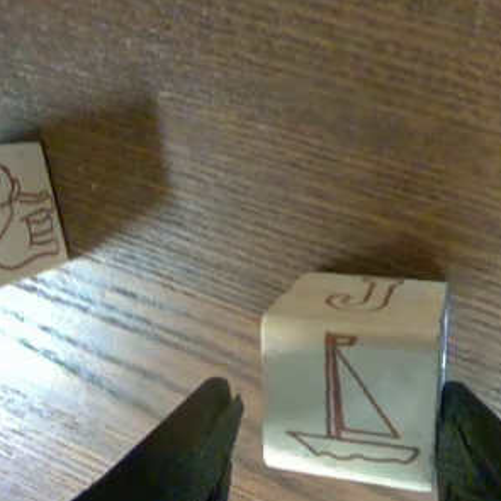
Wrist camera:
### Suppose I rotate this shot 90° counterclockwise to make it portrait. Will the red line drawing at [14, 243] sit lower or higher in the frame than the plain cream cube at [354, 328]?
lower

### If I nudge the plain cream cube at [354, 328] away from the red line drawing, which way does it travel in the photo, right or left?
right

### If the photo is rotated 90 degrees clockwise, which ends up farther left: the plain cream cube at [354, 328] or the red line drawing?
the plain cream cube

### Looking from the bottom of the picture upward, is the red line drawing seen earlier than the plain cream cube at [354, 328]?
no

